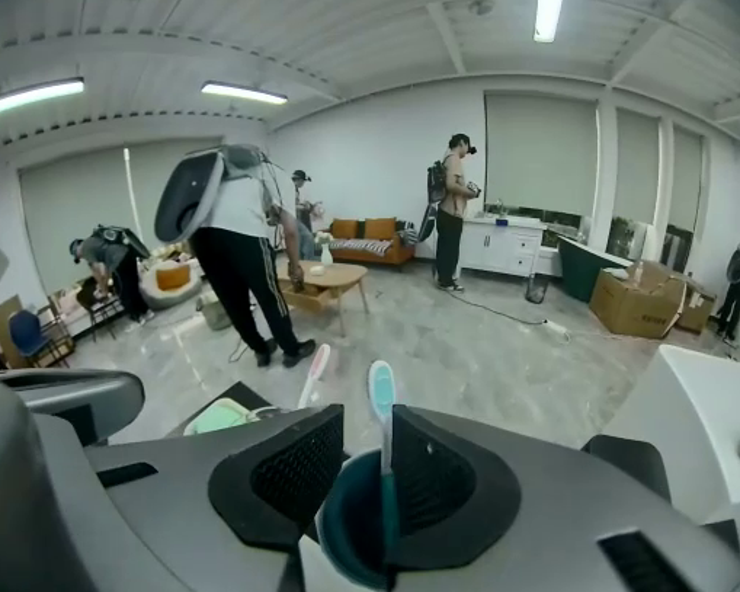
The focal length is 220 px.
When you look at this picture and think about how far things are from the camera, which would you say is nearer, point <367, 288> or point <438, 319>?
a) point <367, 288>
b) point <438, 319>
b) point <438, 319>
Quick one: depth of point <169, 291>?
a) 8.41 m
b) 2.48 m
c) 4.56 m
b) 2.48 m
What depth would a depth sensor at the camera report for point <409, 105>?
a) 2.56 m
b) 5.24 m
a) 2.56 m
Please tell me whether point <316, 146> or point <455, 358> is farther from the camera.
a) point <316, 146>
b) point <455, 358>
a) point <316, 146>
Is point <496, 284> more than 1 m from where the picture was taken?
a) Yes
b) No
a) Yes
